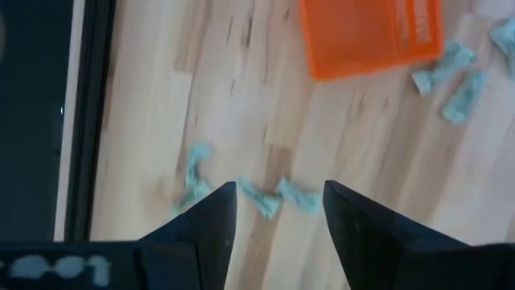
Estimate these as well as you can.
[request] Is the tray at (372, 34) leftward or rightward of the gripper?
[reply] Right.
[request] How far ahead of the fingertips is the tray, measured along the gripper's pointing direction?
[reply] The tray: 196 millimeters.
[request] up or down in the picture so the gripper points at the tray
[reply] Move up in the image.
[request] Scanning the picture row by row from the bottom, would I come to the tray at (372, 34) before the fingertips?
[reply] No.
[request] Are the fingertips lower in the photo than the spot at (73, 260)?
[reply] No.
